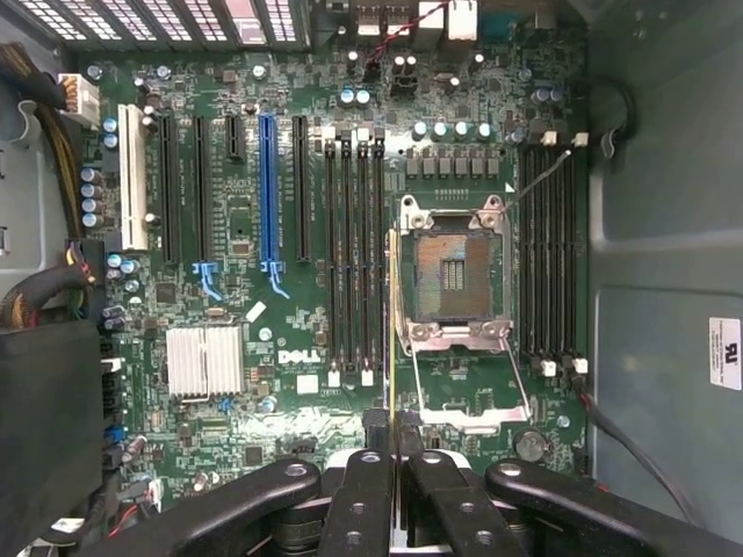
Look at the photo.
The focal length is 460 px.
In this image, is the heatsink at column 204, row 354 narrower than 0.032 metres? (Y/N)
N
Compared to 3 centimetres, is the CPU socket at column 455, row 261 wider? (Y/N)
Y
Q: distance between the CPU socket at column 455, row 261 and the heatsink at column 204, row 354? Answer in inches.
The distance is about 6.6 inches.
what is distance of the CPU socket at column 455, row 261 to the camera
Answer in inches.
It's 11.6 inches away.
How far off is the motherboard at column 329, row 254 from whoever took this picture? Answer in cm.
Maybe 29.0 centimetres.
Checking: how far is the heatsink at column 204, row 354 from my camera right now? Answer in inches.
It's 11.2 inches away.
